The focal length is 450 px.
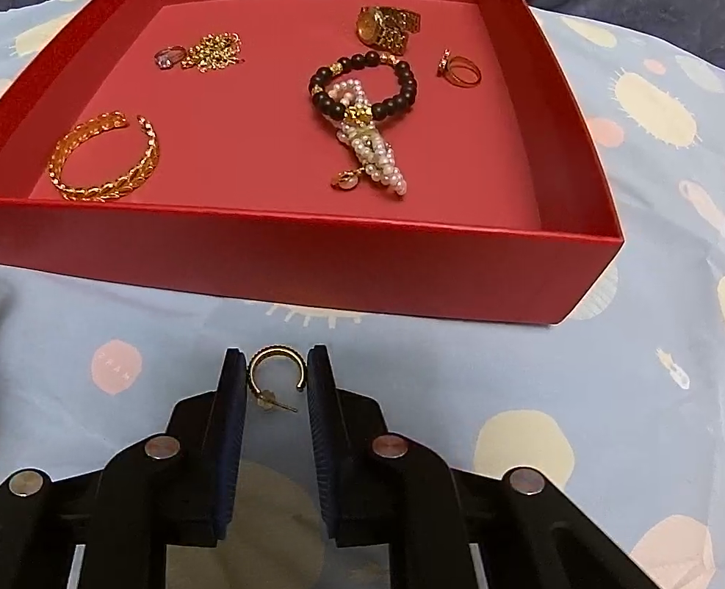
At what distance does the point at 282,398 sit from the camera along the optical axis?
0.453 feet

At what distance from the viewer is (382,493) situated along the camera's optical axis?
3.03 inches

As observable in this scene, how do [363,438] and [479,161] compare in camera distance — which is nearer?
[363,438]

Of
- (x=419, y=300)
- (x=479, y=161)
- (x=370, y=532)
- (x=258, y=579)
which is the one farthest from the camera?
(x=479, y=161)

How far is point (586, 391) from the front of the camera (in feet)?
0.47

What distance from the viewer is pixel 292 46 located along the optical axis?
0.23 m

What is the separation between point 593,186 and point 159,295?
152mm

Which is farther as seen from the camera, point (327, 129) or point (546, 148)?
point (327, 129)

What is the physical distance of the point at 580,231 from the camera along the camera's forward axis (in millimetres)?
132

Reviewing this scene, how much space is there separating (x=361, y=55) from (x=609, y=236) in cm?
16.5

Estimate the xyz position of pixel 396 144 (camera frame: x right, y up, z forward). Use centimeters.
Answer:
(1.6, 6.4, 18.9)

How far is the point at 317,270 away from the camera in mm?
131

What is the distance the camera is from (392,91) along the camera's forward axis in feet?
0.68

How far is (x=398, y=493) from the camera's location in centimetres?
7.5

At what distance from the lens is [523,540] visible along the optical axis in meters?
0.06

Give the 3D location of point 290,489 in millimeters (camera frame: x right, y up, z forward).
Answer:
(-19, -58, 124)

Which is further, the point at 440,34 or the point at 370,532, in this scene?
the point at 440,34

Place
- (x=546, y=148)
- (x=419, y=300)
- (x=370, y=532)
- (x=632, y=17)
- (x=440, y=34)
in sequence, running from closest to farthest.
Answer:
(x=370, y=532) < (x=419, y=300) < (x=546, y=148) < (x=440, y=34) < (x=632, y=17)

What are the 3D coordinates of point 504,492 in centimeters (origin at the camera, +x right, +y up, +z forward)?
(2.7, -3.6, 7.5)

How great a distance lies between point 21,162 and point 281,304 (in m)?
0.15

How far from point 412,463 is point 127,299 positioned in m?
0.12

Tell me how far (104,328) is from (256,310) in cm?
5.7

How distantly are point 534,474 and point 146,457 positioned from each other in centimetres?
7.2
